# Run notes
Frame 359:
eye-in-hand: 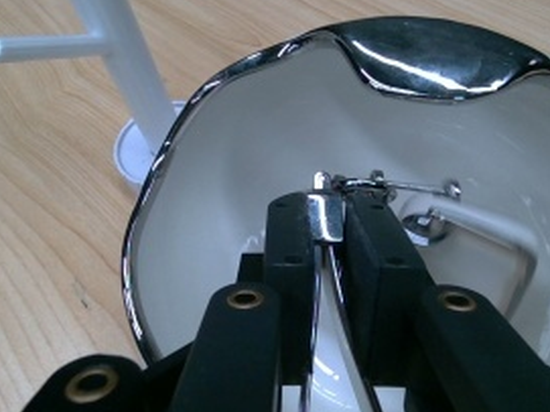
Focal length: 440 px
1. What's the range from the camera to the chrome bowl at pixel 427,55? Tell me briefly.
The chrome bowl at pixel 427,55 sits about 9.8 cm away.
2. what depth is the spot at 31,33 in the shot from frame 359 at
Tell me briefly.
About 33.1 cm.
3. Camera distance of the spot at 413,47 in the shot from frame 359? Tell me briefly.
9.9 cm.
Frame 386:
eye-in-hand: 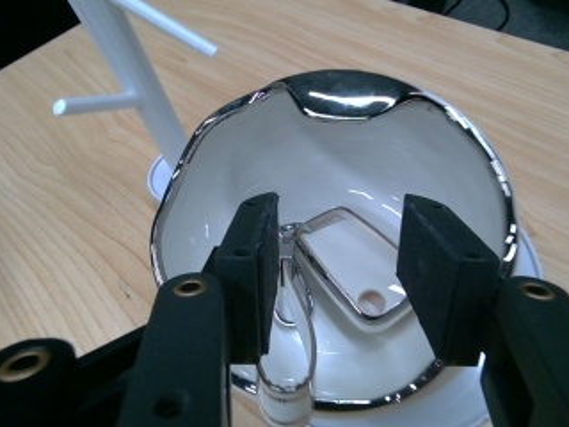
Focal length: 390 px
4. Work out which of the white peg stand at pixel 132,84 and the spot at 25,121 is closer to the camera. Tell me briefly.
The white peg stand at pixel 132,84 is nearer.
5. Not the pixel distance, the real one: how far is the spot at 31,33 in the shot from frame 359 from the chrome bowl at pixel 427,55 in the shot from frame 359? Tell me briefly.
Just about 32.8 cm.
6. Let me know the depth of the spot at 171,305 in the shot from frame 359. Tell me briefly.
That's 12.6 cm.
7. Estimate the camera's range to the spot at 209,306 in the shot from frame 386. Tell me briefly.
I'd estimate 6.7 cm.
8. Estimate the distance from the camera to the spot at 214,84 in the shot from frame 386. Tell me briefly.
Somewhere near 34.9 cm.
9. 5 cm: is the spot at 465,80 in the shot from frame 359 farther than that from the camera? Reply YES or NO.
YES
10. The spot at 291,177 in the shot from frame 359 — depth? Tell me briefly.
Approximately 16.2 cm.
